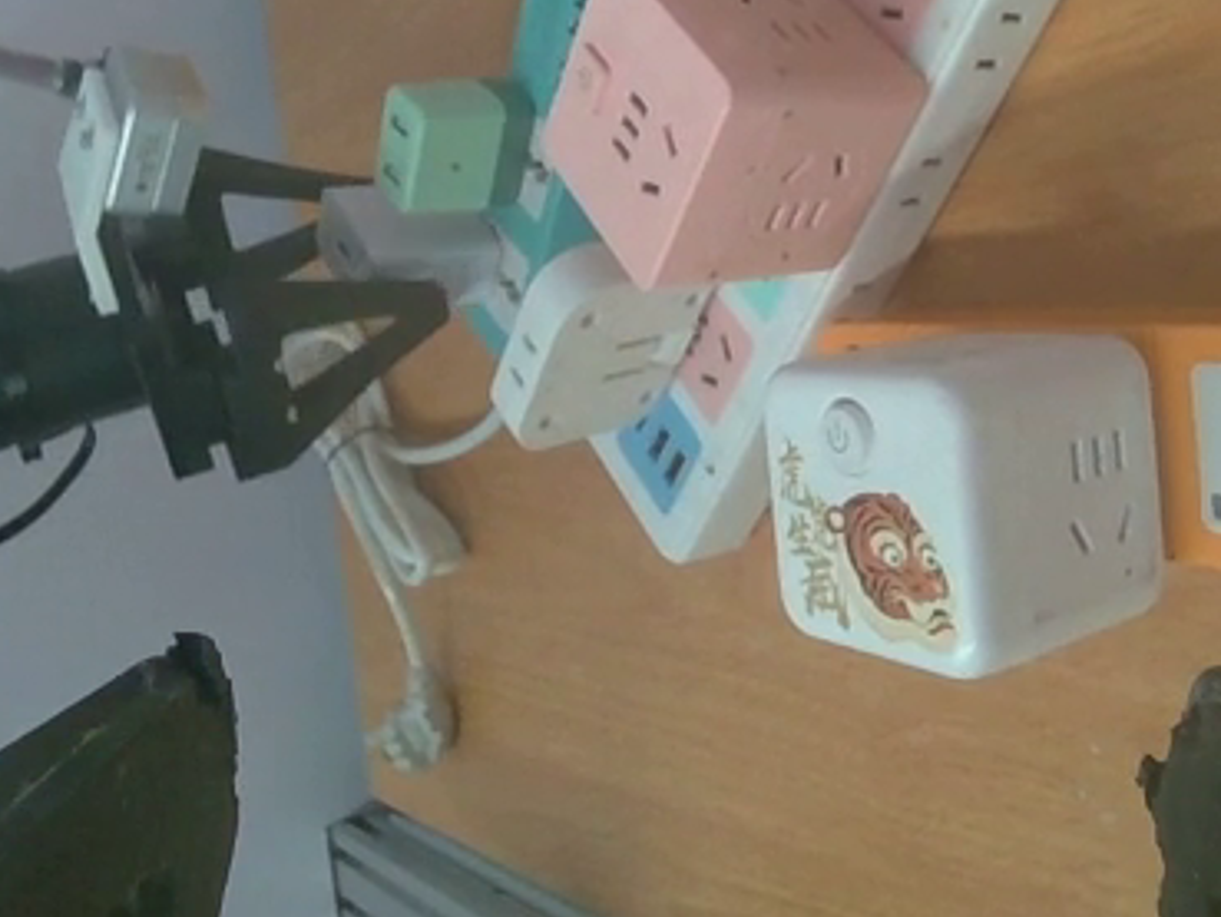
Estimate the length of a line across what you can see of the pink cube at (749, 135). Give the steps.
Actual size ≈ 8.0 cm
Opposite edges: (567, 73), (883, 181)
Size in pixels = sqrt((883 - 567)^2 + (181 - 73)^2) = 334 px
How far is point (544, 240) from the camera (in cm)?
44.7
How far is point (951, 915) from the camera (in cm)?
36.4
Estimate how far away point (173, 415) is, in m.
0.412
